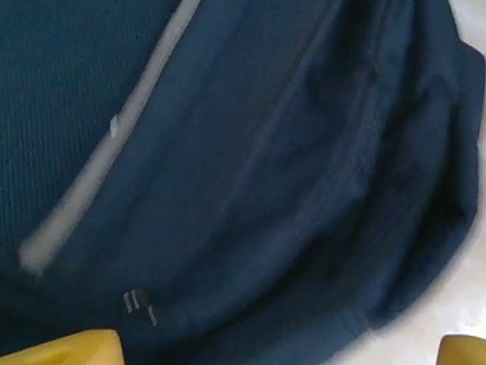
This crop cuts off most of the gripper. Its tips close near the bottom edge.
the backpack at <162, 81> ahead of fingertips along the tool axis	13.2 cm.
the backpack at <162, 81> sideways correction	Left: 4.5 cm.
